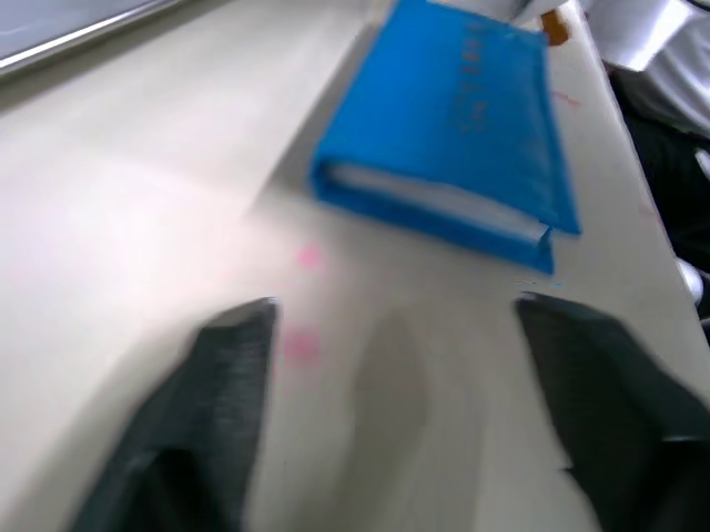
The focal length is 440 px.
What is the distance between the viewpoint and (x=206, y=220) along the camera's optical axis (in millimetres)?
124

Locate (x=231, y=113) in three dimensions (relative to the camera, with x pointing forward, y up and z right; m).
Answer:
(0.158, 0.055, -0.046)

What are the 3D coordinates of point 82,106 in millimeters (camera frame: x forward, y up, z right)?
(140, 52, -90)

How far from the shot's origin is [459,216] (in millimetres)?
141

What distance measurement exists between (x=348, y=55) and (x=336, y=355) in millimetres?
163

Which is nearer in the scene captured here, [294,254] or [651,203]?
[294,254]

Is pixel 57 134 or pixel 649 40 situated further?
pixel 649 40

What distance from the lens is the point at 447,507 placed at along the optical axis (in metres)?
0.093

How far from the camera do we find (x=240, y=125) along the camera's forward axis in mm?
155

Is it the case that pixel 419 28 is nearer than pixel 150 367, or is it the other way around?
pixel 150 367

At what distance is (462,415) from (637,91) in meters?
0.982

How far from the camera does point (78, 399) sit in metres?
0.085

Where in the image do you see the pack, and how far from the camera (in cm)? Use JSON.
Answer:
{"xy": [466, 123], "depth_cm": 15.0}

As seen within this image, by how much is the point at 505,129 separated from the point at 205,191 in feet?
0.347

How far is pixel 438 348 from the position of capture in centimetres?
11.7

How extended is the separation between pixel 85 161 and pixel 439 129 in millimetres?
108

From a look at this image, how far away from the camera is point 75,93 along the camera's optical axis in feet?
0.471

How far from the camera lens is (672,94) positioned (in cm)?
80.2
